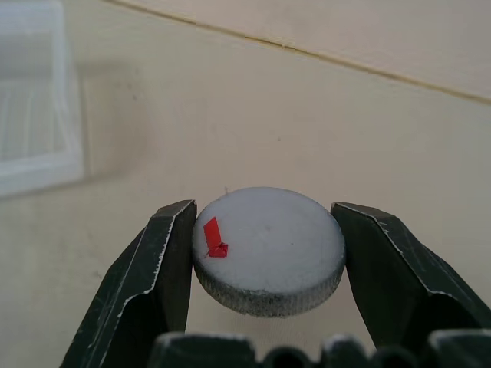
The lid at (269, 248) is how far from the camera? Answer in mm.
83 millimetres
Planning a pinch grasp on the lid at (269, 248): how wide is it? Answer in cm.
4.2 centimetres
